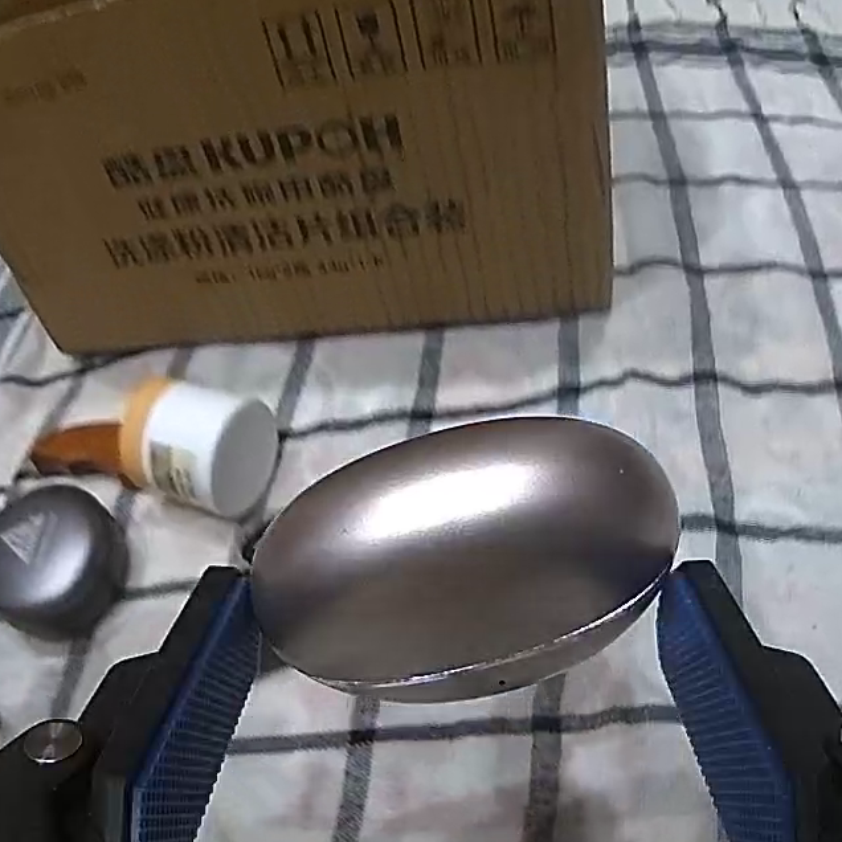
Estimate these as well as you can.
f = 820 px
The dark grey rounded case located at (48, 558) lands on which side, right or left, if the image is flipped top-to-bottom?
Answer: left
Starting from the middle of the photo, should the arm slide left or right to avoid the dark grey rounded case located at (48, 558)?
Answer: right
